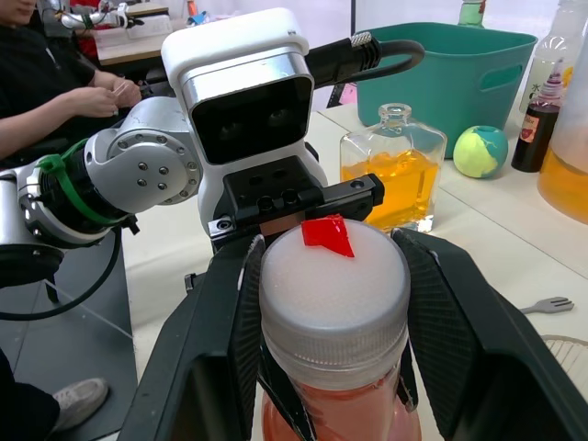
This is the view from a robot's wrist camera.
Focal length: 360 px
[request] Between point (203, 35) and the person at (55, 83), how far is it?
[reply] 45.1in
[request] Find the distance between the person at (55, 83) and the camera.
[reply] 39.4in
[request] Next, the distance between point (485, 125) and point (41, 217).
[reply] 21.0in
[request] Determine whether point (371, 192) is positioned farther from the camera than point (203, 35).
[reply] yes
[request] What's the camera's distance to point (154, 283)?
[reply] 14.1in
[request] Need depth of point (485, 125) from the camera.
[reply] 20.0in
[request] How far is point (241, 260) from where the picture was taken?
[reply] 3.3in
